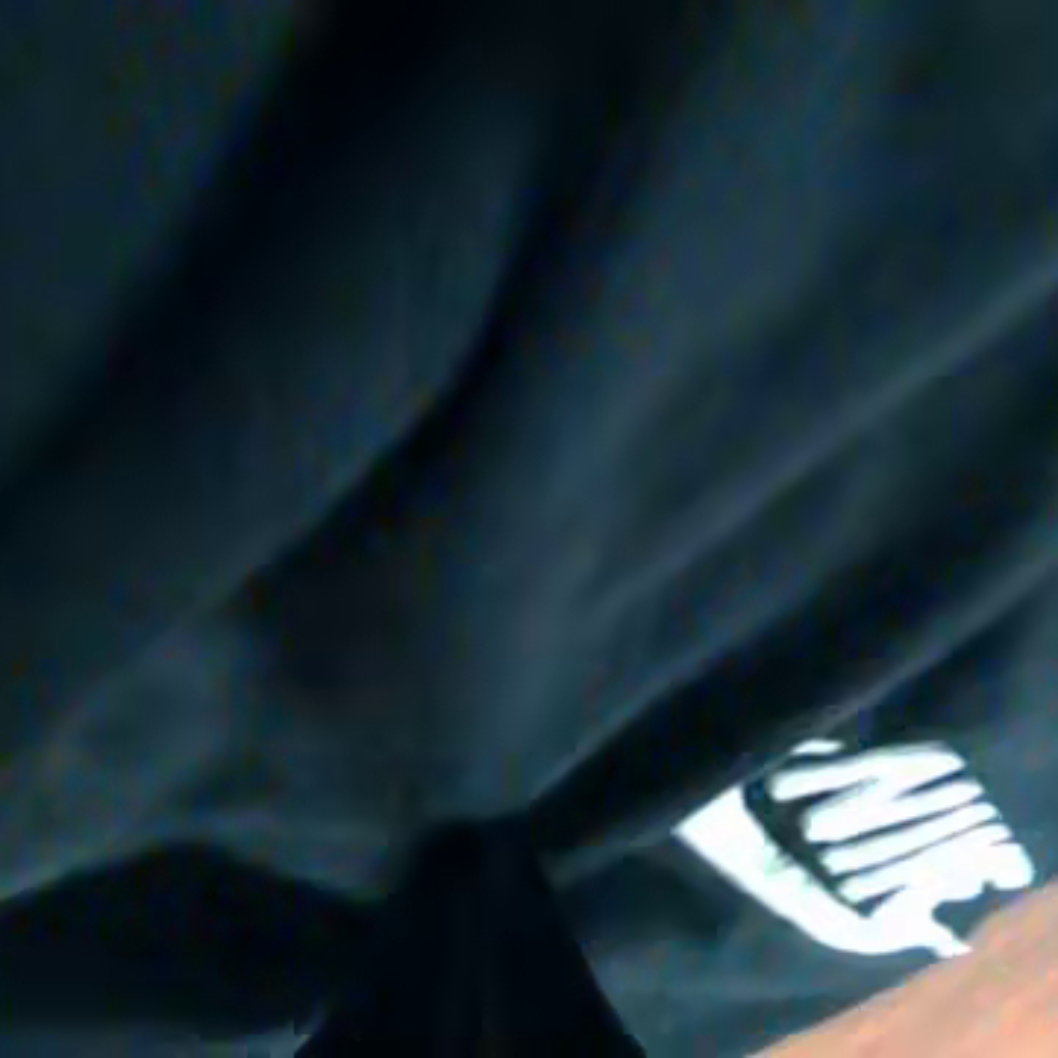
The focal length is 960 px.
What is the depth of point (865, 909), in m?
0.143
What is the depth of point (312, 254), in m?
0.073
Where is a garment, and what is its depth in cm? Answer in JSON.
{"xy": [636, 427], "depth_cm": 9.0}
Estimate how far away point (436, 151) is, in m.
0.072
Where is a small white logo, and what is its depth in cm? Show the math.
Pixel: (903, 827)
Edges: (793, 920), (950, 749)
Apparent size = sqrt((950 - 793)**2 + (920 - 749)**2) = 232 px
Real size ~ 3.3 cm
Depth = focal length * real size / apparent size = 960 * 3.3 / 232 = 13.7 cm
